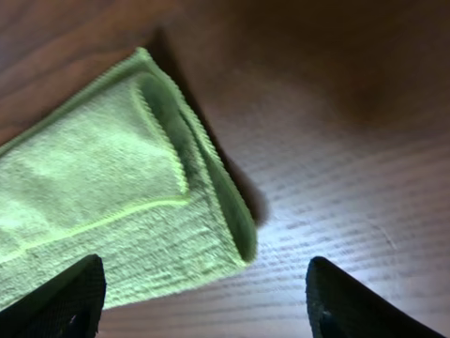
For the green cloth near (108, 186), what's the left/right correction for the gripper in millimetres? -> 52 to the left
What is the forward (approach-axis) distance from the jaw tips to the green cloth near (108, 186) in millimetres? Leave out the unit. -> 75
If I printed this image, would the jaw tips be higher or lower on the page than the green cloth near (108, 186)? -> lower
